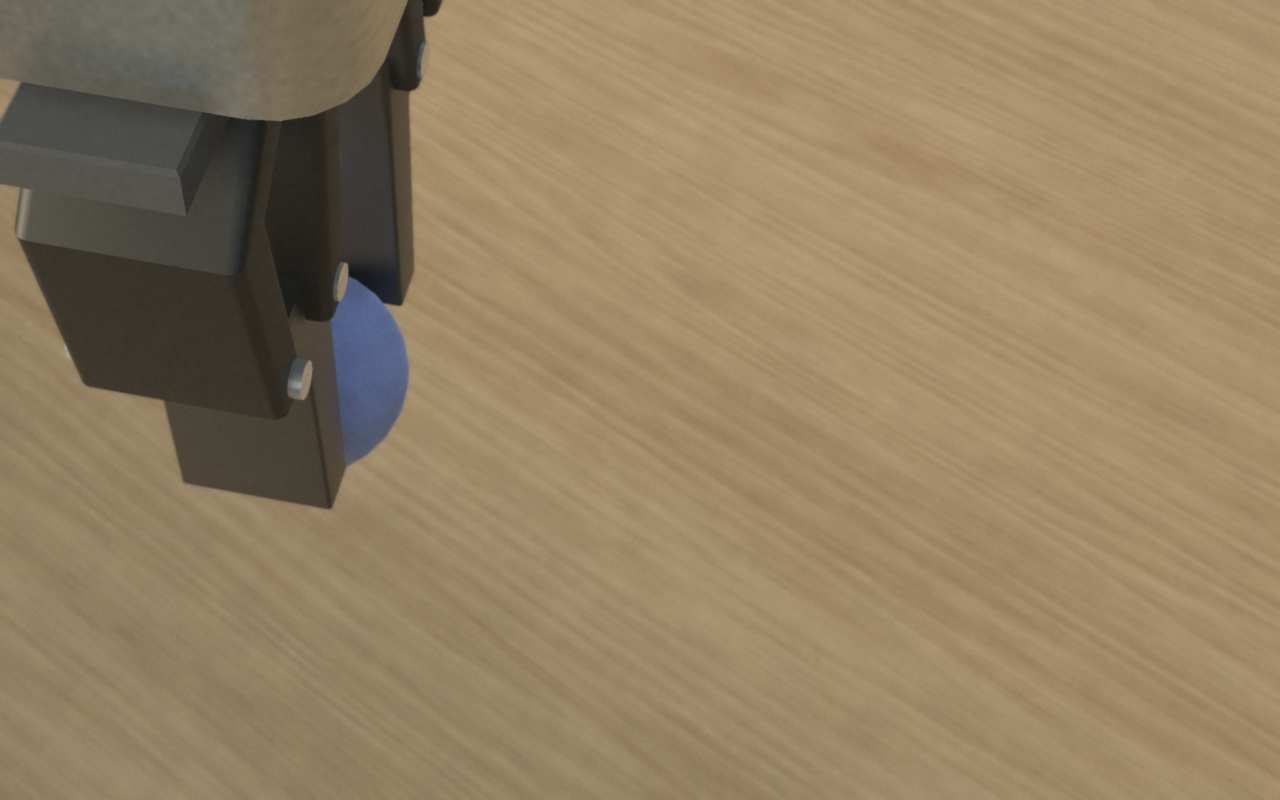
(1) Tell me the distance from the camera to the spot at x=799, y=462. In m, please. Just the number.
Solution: 1.46
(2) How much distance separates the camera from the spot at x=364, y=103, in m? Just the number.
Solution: 0.29
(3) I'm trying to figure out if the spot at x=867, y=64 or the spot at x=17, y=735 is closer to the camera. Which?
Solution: spot at x=17, y=735
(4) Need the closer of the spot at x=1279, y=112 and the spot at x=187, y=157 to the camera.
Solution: spot at x=187, y=157
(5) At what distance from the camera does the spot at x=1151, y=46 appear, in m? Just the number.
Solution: 1.81
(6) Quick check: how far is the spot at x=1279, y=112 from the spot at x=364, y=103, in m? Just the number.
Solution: 1.56
